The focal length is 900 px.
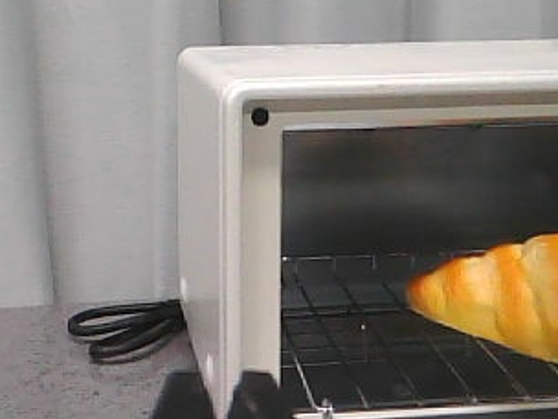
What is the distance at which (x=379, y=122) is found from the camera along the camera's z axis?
0.399 m

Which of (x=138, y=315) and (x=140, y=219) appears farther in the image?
(x=140, y=219)

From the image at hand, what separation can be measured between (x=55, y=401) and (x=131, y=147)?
0.230 m

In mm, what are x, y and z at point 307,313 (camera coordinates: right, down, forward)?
(18, 68, 595)

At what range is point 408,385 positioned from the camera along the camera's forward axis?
497 mm

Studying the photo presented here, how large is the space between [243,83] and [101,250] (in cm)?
36.8

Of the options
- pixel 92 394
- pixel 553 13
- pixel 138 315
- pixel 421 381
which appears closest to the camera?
pixel 421 381

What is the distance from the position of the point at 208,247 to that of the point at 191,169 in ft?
0.232

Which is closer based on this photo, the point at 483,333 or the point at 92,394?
the point at 483,333

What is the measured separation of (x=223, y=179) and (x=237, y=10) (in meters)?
0.342

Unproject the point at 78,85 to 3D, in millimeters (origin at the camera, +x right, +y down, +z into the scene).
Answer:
(-155, -96, 688)

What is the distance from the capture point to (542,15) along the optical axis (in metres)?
0.705

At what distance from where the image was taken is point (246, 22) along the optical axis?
2.325 feet

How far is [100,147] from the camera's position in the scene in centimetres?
70.1

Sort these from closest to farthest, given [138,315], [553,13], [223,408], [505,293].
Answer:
[223,408]
[505,293]
[138,315]
[553,13]

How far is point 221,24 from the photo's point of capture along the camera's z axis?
0.699m

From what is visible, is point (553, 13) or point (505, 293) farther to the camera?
point (553, 13)

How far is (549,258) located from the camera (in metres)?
0.419

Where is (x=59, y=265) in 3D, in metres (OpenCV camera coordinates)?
(-0.176, 0.045, 0.717)

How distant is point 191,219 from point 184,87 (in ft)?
0.253

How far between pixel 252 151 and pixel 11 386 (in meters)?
0.265

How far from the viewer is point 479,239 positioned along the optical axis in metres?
0.676

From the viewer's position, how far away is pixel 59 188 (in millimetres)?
703
